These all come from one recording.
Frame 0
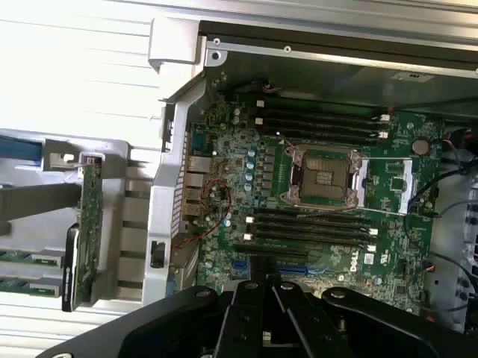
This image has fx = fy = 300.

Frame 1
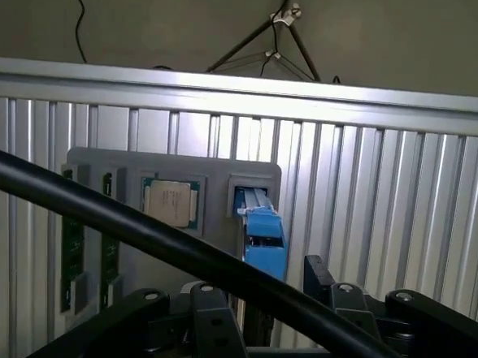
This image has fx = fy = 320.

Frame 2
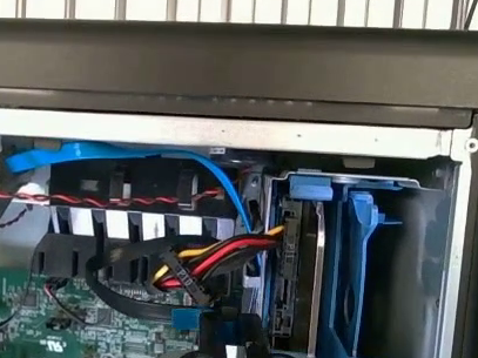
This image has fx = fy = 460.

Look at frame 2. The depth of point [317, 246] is 19.8 cm.
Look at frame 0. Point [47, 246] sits 37.3 cm from the camera.
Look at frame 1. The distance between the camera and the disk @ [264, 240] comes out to 15.7 cm.
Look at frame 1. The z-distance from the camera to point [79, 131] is 31.3 cm.
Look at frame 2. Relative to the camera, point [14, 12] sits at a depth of 35.0 cm.
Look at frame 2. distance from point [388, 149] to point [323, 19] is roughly 20.5 cm
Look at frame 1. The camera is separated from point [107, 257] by 29.9 cm.
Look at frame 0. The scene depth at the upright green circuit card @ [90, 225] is 32.8 cm.
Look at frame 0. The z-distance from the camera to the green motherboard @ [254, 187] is 36.0 cm.
